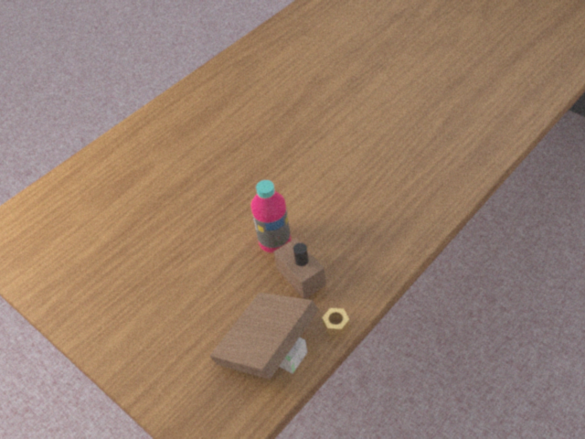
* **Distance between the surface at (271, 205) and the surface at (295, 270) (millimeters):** 118
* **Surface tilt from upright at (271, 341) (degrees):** 62
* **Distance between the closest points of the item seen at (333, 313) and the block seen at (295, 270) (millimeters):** 53
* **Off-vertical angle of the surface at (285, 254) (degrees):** 89
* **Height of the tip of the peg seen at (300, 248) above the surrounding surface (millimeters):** 35
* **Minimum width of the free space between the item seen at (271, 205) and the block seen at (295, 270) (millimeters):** 27
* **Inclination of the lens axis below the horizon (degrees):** 49
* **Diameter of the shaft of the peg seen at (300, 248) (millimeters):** 24
